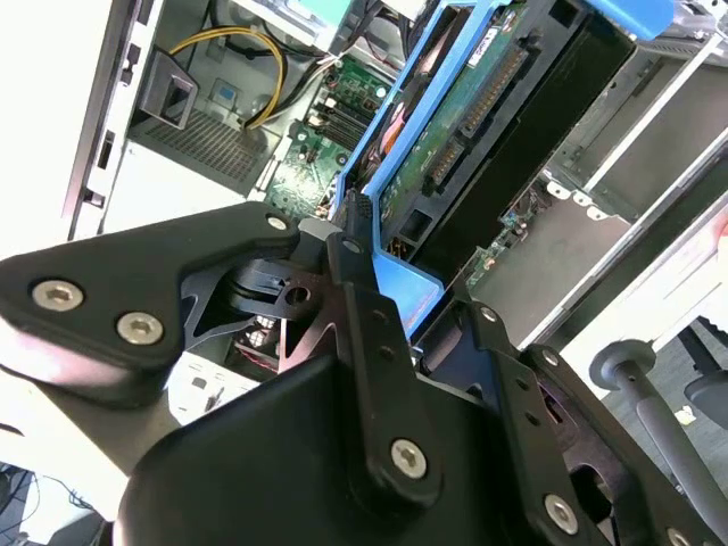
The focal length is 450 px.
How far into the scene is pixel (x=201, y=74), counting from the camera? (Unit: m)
~0.400 meters
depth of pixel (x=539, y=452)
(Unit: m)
~0.081 meters
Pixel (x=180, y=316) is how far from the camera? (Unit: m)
~0.074 meters
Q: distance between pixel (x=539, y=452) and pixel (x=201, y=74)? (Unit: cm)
~41.9 centimeters
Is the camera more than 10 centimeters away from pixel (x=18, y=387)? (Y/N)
N
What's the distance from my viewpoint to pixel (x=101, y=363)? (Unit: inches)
~2.4 inches
